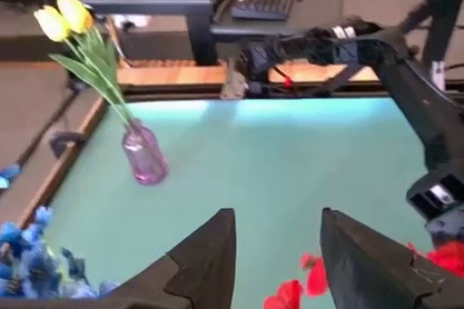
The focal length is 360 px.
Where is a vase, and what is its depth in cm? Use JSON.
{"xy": [141, 148], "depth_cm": 64.1}
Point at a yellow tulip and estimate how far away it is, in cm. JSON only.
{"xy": [72, 9], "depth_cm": 51.5}
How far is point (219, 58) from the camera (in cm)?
110.0
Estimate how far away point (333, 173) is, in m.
0.664
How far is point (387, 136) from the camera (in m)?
0.721
